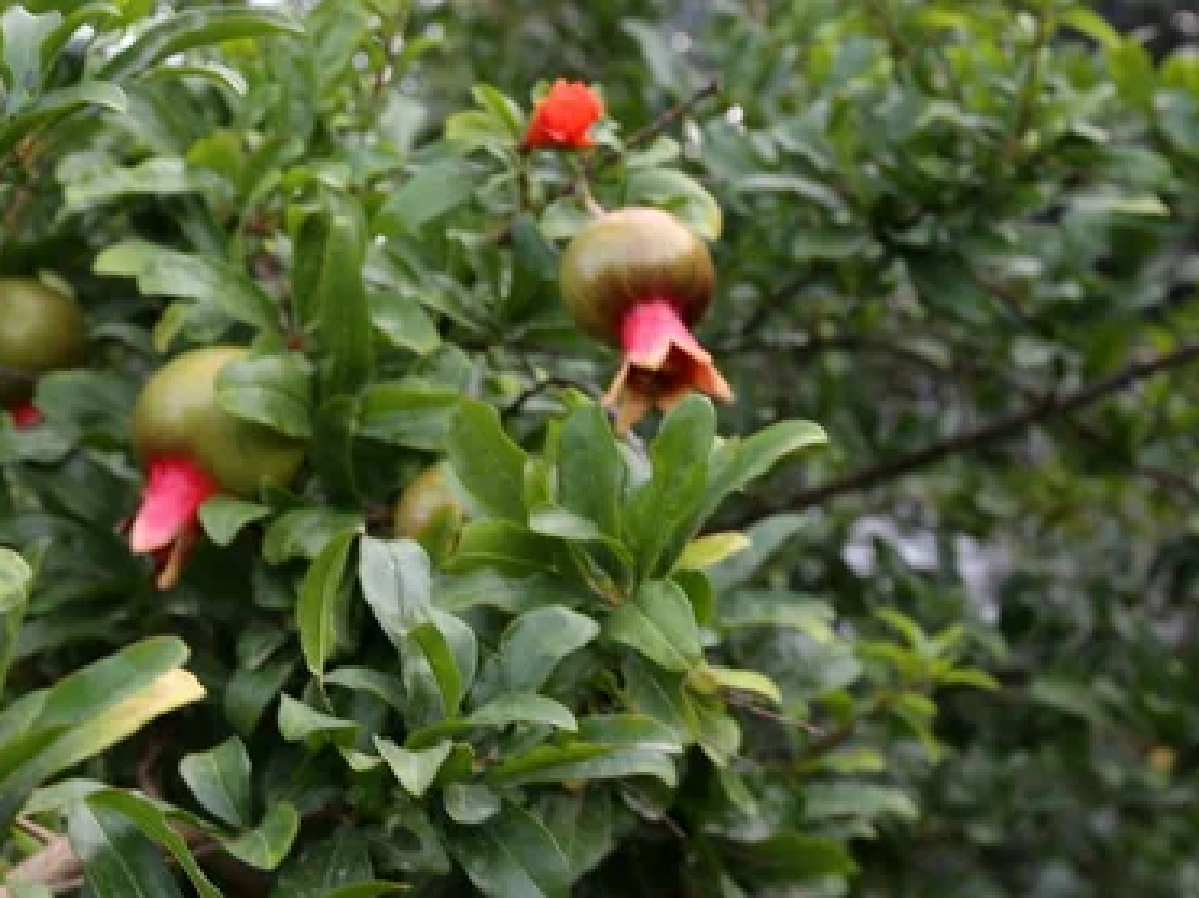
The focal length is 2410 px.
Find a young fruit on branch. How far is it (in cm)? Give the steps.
Position in the image: (198, 457)
Opposite edges: (163, 586), (227, 347)
Apparent span = √((227 − 163)² + (586 − 347)²) = 247 px
Physical span ≈ 6.4 cm
Distance = focal length × physical span ÷ apparent span = 2410 × 6.4 ÷ 247 = 62.4 cm
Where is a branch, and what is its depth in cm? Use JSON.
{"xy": [1003, 424], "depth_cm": 87.4}
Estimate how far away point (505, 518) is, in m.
0.571
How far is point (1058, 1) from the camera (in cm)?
79.0
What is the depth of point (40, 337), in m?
0.703
